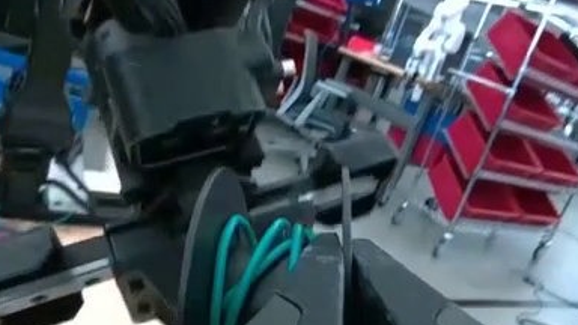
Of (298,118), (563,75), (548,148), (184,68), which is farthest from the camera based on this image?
(298,118)

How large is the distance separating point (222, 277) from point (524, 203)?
3.68 meters

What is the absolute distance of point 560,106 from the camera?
3287 millimetres

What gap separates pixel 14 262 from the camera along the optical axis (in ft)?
0.56

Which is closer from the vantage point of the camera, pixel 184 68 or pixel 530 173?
pixel 184 68

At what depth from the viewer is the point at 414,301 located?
7.2 centimetres

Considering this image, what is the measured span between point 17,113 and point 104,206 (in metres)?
0.17

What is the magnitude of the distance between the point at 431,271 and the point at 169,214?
2.80 meters

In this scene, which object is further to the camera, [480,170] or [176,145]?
[480,170]

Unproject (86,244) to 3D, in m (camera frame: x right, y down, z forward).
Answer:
(-0.085, 0.035, 0.206)

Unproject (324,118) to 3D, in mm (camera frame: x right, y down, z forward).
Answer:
(286, -354, 3905)

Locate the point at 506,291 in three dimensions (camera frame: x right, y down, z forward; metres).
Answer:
(1.314, 0.777, 2.877)

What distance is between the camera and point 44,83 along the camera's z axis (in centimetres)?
54.2

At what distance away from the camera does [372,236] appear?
2990 mm

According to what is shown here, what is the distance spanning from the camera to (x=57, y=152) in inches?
23.59

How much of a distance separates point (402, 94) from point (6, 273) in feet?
12.54

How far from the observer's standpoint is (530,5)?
3.10 m

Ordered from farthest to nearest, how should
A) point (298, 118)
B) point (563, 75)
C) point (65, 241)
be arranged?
1. point (298, 118)
2. point (563, 75)
3. point (65, 241)

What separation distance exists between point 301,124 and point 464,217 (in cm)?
142.1

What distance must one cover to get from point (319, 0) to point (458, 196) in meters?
2.45

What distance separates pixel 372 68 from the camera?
4.04 m

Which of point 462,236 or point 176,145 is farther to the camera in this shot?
point 462,236

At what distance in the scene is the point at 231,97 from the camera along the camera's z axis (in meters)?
0.17
